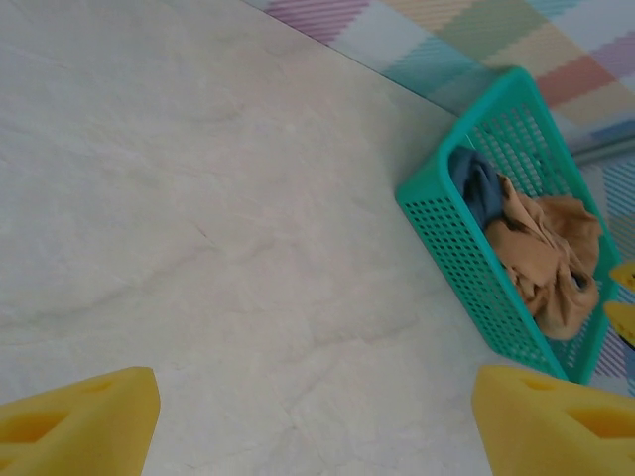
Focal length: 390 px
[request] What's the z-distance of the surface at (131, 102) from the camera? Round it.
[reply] 33 cm
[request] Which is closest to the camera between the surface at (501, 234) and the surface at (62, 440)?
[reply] the surface at (62, 440)
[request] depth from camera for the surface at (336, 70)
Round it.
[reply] 46 cm
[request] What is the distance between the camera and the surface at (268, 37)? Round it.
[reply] 42 cm
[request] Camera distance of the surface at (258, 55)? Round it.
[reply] 41 cm
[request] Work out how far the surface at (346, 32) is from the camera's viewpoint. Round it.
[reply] 45 cm
